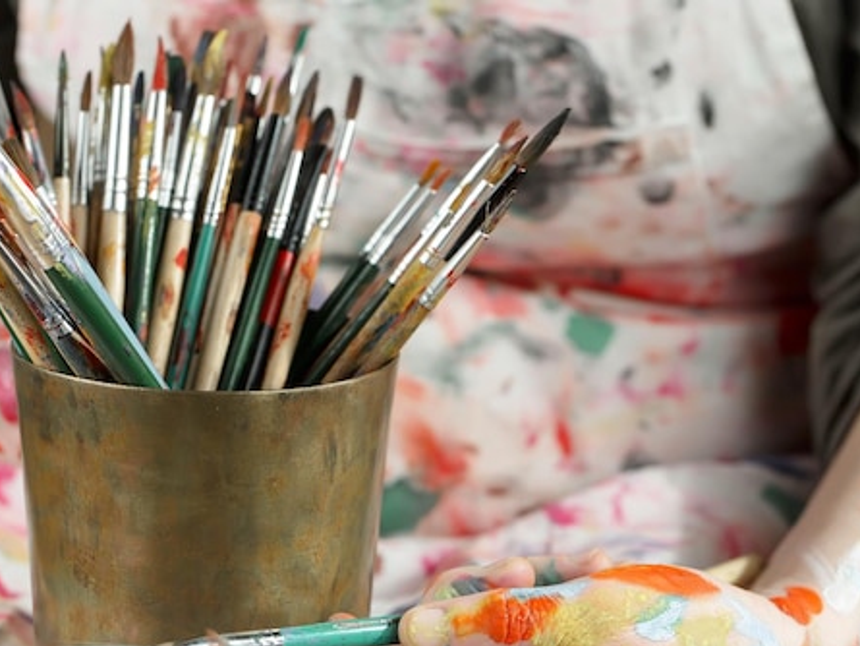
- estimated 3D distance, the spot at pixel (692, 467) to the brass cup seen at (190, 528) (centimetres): 26.1
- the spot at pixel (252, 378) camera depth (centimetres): 56.7
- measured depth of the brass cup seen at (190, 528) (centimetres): 54.5
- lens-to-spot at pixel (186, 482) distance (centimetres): 54.1
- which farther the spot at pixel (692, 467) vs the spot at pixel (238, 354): spot at pixel (692, 467)
